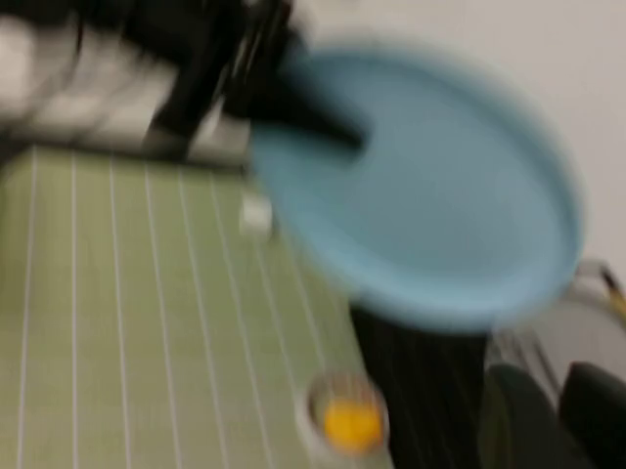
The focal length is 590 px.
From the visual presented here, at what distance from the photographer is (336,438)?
0.541 m

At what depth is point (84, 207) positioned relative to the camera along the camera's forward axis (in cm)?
64.4

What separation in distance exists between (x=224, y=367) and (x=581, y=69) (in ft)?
1.855

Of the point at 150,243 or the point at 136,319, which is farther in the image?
the point at 150,243

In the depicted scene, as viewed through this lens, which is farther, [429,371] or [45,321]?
[429,371]

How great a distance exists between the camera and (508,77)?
0.832 meters

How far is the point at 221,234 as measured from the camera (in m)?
0.687

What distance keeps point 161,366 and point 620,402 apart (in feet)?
1.620

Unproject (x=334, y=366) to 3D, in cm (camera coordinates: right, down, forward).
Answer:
(2.4, 12.4, 61.4)

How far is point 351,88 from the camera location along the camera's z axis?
0.309m

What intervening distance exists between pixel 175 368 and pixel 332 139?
13.04 inches

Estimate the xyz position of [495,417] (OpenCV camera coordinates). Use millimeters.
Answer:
(31, 29, 102)

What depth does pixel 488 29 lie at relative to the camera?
2.782 feet

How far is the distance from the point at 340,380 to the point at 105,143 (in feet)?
1.311

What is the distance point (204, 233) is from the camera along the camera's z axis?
0.681 metres

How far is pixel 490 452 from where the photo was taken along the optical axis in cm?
10.7

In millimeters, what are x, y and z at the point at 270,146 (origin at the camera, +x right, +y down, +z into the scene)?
(-21, -52, 305)

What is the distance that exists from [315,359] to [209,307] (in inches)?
4.78

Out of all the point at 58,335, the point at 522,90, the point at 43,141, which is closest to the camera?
the point at 58,335

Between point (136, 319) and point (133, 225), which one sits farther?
point (133, 225)

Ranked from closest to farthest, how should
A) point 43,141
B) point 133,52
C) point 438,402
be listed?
1. point 133,52
2. point 438,402
3. point 43,141

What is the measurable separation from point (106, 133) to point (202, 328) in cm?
30.0

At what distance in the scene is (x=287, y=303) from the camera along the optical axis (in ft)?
2.135
